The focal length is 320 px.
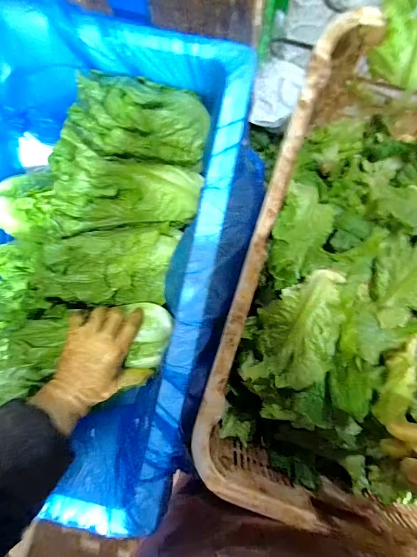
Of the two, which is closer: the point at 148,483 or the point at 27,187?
the point at 148,483

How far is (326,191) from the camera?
0.602 m

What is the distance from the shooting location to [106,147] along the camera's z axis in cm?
44.2

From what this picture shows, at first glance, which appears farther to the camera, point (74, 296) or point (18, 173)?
point (18, 173)

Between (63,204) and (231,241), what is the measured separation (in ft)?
0.772

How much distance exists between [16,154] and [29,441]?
0.471m

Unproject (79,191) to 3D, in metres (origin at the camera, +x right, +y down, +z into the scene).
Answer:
(-0.174, -0.116, 0.433)

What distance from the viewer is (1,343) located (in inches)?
18.77

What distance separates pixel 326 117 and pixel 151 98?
38.1cm

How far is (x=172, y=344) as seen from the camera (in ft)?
1.206

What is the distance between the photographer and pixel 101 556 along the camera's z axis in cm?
113.5

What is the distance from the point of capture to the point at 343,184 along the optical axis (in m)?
0.600

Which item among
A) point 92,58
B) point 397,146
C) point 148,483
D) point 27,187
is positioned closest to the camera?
point 148,483

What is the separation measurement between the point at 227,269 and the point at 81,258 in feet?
0.666

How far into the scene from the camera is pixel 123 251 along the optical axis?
445 millimetres

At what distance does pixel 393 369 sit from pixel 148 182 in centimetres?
41.3

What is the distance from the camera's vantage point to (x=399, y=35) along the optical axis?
44.1 cm

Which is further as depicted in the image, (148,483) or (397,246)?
(397,246)

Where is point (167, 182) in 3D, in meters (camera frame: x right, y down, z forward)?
(-0.057, -0.133, 0.450)

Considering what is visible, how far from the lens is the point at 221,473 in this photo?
1.349ft

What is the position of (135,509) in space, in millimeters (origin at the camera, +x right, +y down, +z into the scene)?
(-82, 261, 352)

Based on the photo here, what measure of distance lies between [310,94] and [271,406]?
0.438m

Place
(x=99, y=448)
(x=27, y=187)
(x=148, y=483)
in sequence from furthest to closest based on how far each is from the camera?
(x=27, y=187), (x=99, y=448), (x=148, y=483)
